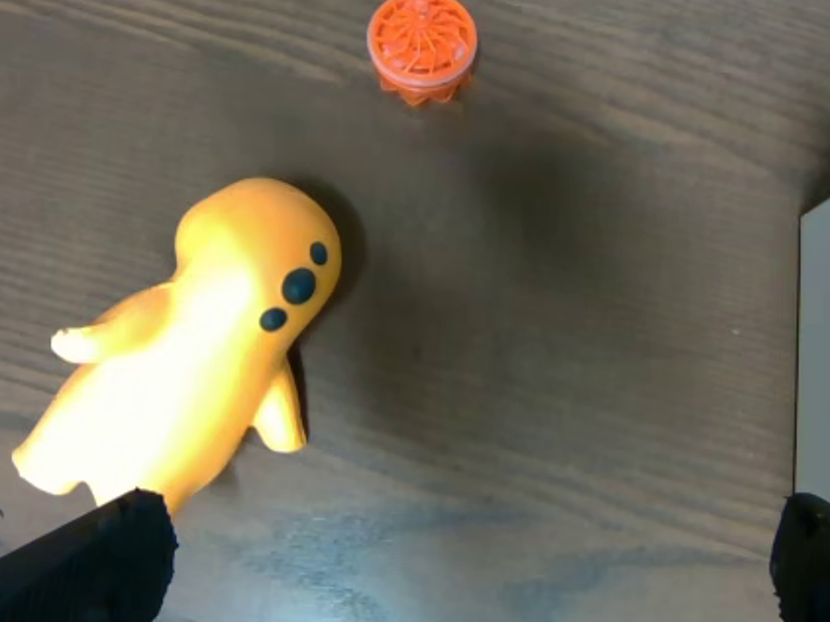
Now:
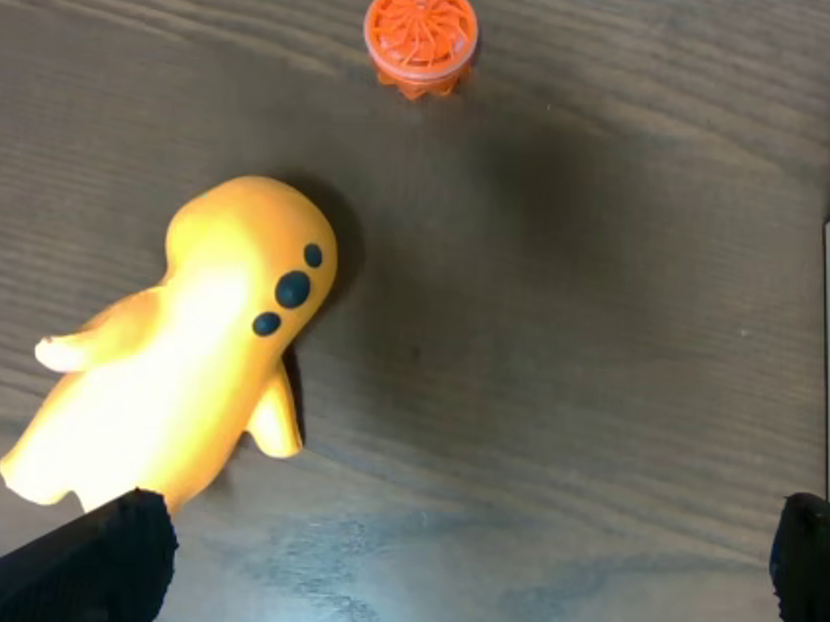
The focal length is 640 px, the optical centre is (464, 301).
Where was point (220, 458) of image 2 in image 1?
[226, 452]
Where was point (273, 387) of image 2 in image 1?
[278, 383]
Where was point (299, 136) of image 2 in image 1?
[303, 141]
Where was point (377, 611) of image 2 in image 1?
[379, 603]
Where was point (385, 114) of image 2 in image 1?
[387, 120]
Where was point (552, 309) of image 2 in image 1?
[549, 308]
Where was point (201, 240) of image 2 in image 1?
[210, 238]
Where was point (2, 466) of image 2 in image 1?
[16, 456]
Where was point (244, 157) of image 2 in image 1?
[250, 162]
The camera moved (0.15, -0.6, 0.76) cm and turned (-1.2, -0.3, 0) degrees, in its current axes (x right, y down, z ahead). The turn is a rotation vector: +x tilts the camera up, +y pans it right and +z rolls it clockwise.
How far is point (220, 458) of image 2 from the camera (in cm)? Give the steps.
Match in image 1: (226, 452)
Lens distortion: small
Corrected for the turn = (226, 452) rotated by (1.2, 0.3, 0) degrees = (231, 438)
Parallax in y = 438 - 458 = -20 px
Pixels from centre = 438 - 301 = 137 px
Depth = (focal length * move down - pixels from centre * move ahead) / parallax = (640 * (-0.6) - 137 * 0.76) / (-20) = (-384 - 104.12) / (-20) = -488.12 / (-20) = 24.4 cm
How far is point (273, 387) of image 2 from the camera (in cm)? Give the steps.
Match in image 1: (278, 383)
Lens distortion: small
Corrected for the turn = (278, 383) rotated by (1.2, 0.3, 0) degrees = (282, 369)
Parallax in y = 369 - 387 = -18 px
Pixels from centre = 369 - 301 = 68 px
Depth = (focal length * move down - pixels from centre * move ahead) / parallax = (640 * (-0.6) - 68 * 0.76) / (-18) = (-384 - 51.68) / (-18) = -435.68 / (-18) = 24.2 cm
